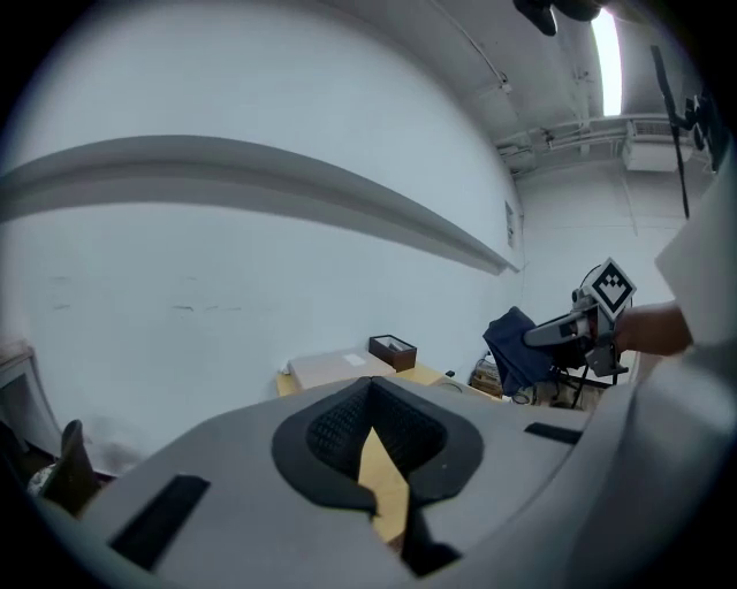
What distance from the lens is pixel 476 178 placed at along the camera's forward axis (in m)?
1.103

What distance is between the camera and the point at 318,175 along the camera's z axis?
1.712 ft

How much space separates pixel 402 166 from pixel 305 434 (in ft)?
2.849

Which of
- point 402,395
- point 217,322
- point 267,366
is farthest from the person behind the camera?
point 267,366

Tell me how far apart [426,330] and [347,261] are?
0.679m

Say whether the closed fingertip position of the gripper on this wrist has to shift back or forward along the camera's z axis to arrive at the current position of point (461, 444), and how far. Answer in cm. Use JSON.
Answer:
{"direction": "back", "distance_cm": 6.6}

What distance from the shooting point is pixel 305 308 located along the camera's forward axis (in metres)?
0.634

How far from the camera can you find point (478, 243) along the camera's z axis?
3.766 feet

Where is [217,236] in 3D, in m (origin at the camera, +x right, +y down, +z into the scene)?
(-0.489, -0.190, 0.436)

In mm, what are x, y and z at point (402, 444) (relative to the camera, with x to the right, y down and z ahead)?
(17, 79, 75)

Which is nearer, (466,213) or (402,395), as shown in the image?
(402,395)

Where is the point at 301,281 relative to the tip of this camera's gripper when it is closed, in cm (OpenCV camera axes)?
(-26.1, -10.6, 50.6)

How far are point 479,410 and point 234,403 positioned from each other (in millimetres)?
783

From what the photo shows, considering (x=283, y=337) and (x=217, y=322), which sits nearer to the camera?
(x=217, y=322)

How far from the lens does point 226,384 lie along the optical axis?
47.7 cm

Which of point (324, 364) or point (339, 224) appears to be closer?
point (324, 364)

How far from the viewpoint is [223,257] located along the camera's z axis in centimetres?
45.9

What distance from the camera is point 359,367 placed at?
1.930ft

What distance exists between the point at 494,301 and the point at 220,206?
242.8cm

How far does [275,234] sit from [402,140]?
0.699m

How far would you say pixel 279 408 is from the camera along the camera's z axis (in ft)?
0.218

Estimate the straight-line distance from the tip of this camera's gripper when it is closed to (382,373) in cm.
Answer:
50.0

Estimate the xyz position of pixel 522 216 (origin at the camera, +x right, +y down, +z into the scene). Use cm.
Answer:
(238.2, -123.5, 206.4)

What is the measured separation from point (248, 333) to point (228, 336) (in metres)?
0.069

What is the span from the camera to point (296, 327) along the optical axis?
61.8cm

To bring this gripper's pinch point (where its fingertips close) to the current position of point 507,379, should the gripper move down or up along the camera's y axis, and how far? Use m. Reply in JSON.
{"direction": "down", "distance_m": 0.084}

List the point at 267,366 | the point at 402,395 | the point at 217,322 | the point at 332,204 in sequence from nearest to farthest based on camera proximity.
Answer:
1. the point at 402,395
2. the point at 217,322
3. the point at 267,366
4. the point at 332,204
